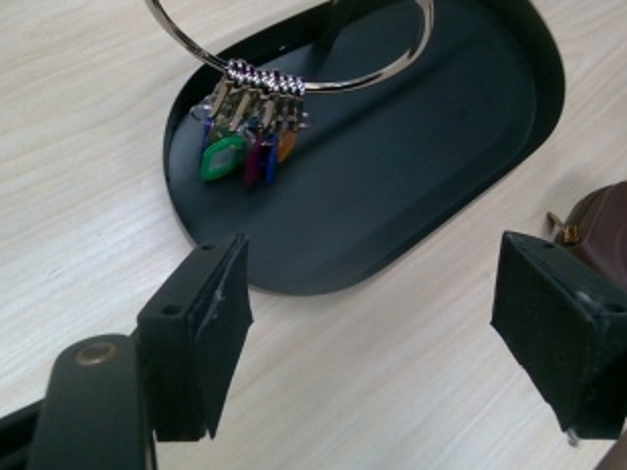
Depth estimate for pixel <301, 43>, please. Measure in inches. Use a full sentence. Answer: Relative to the camera, pixel <301, 43> sits at a depth of 11.3 in.
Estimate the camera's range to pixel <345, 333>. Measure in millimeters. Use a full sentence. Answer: The distance between the lens and pixel <345, 333> is 264 mm.
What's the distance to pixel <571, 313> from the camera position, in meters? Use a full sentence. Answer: The distance between the lens and pixel <571, 313> is 0.072 m.
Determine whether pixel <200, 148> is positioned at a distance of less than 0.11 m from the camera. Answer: Nope
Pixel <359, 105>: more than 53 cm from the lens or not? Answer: Nope
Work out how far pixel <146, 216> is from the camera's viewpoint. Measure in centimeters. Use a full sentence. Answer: The camera is separated from pixel <146, 216> by 24.9 cm.
